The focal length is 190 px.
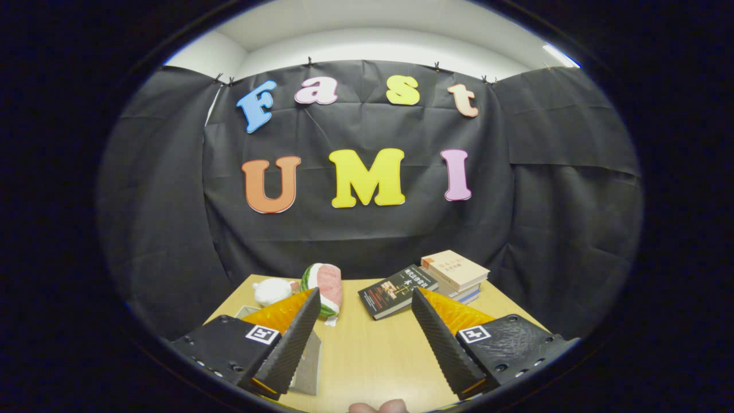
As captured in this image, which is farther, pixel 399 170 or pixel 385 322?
pixel 399 170

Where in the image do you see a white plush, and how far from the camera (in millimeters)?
(272, 291), 510 millimeters

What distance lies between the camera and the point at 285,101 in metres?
0.738

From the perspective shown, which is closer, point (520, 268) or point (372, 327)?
point (372, 327)

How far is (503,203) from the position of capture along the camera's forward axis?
91.5 centimetres

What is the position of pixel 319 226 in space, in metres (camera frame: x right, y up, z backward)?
(-0.250, -0.093, -0.850)

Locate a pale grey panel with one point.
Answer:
(309, 361)

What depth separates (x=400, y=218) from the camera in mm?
875

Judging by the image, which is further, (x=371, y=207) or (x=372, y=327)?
(x=371, y=207)

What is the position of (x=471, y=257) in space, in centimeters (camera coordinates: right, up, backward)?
(58.0, -32.4, -94.3)

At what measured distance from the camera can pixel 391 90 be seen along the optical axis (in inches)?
30.46

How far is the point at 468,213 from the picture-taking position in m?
0.911

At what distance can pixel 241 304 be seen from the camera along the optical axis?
507 millimetres

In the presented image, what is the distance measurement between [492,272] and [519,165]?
808 mm

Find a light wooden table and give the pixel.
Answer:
(373, 356)

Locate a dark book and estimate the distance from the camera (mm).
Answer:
(395, 290), 585 mm

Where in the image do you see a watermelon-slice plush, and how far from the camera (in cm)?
(327, 287), 55.7 cm

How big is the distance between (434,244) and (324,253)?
1.850ft

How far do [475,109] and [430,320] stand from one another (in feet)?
4.013

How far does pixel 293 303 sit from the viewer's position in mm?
110

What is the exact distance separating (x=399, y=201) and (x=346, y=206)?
251mm

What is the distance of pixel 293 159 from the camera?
2.637 ft
